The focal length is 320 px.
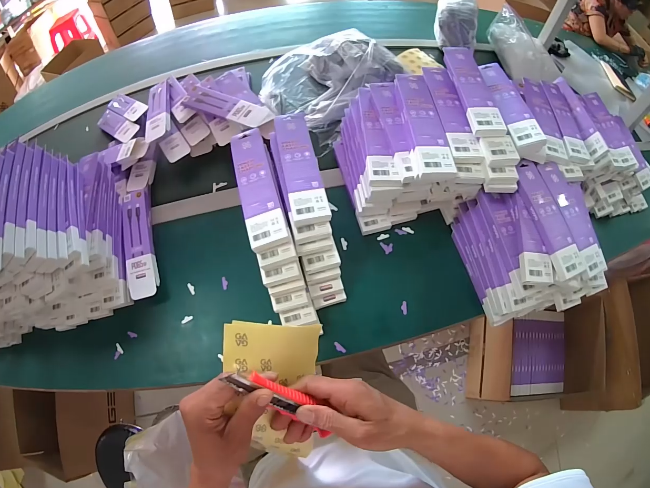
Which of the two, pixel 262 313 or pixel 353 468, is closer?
pixel 353 468

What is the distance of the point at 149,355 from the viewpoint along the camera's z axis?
0.46m

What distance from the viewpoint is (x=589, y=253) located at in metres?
0.37

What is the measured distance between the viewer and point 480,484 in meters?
0.30

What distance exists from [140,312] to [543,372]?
1.39 meters

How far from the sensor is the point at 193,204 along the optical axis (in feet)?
1.86

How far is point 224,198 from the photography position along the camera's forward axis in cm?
57.3

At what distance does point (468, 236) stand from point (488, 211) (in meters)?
0.07

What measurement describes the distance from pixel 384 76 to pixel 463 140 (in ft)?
1.03

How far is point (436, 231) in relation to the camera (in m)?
0.56

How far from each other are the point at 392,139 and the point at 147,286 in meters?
0.46

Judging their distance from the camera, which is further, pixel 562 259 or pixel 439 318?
pixel 439 318

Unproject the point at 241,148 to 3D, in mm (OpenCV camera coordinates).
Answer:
(-130, -146, 469)

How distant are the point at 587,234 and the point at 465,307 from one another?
0.24 metres

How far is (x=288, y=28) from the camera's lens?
2.618 ft

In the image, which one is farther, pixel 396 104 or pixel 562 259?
pixel 396 104

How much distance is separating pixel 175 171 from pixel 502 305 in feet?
2.11

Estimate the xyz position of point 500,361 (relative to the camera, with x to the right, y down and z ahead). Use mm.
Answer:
(549, 379, 861)

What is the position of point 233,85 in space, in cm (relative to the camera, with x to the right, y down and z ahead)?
(-20.6, -34.5, 62.7)

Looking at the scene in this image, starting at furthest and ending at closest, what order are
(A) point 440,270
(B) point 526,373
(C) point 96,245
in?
(B) point 526,373
(A) point 440,270
(C) point 96,245

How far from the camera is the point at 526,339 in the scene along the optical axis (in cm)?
107.2

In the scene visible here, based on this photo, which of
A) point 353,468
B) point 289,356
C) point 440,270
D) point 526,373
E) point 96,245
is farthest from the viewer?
point 526,373

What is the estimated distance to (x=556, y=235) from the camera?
379 mm
